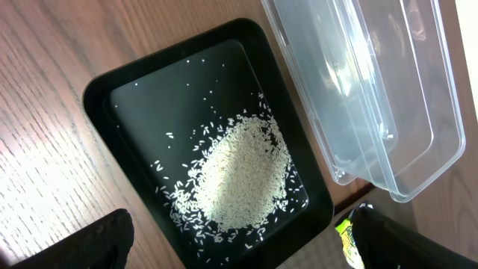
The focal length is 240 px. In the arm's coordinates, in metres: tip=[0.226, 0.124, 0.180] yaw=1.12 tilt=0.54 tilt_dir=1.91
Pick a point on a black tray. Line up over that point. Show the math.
Black tray: pixel (157, 105)
Where the gripper would land: (174, 153)
Gap right in the picture ≈ -0.017 m
Gap up in the picture ≈ 0.051 m
Picture right, in the arm's axes = (cos(yaw), sin(yaw)) = (cos(1.12), sin(1.12)) = (0.436, 0.900)
Picture up, in the arm's axes = (-sin(yaw), cos(yaw)) = (-0.900, 0.436)
Move = gap right * picture right + gap up * picture up = -0.017 * (0.436, 0.900) + 0.051 * (-0.900, 0.436) = (-0.053, 0.007) m
New position = tip + move = (0.226, 0.124) + (-0.053, 0.007) = (0.173, 0.131) m
Distance to move = sqrt((-0.053)^2 + 0.007^2) = 0.053 m
Lined up to begin with (within 0.02 m)? 0.053 >= 0.02, so no
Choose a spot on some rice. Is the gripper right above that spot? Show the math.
Rice: pixel (239, 175)
Where the gripper would land: (174, 153)
Gap right in the picture ≈ 0.075 m
Gap up in the picture ≈ -0.031 m
Picture right, in the arm's axes = (cos(yaw), sin(yaw)) = (cos(1.12), sin(1.12)) = (0.436, 0.900)
Picture up, in the arm's axes = (-sin(yaw), cos(yaw)) = (-0.900, 0.436)
Move = gap right * picture right + gap up * picture up = 0.075 * (0.436, 0.900) + (-0.031) * (-0.900, 0.436) = (0.061, 0.054) m
New position = tip + move = (0.226, 0.124) + (0.061, 0.054) = (0.287, 0.178) m
Distance to move = sqrt(0.061^2 + 0.054^2) = 0.081 m
Lined up (within 0.02 m)? 0.081 >= 0.02, so no
